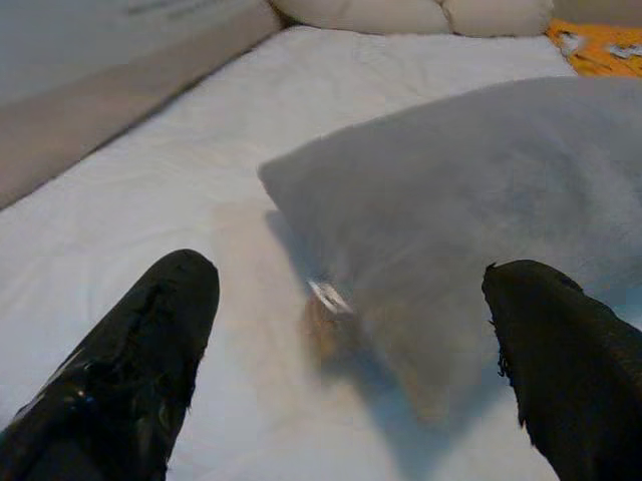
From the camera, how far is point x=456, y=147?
24.6 cm.
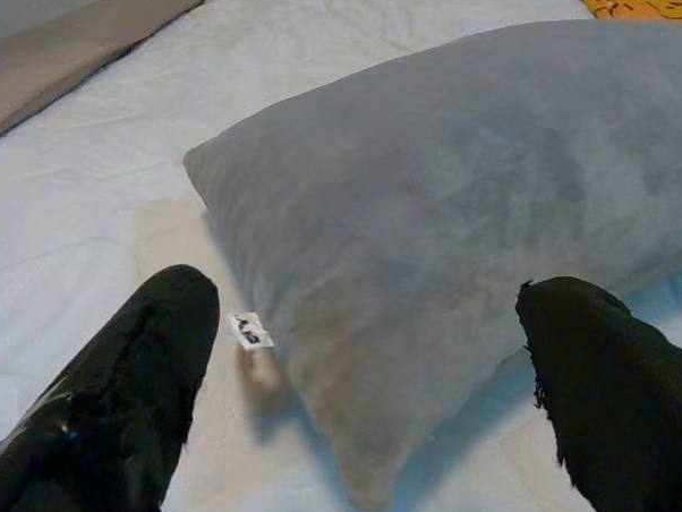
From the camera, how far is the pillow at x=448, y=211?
18.5 cm.
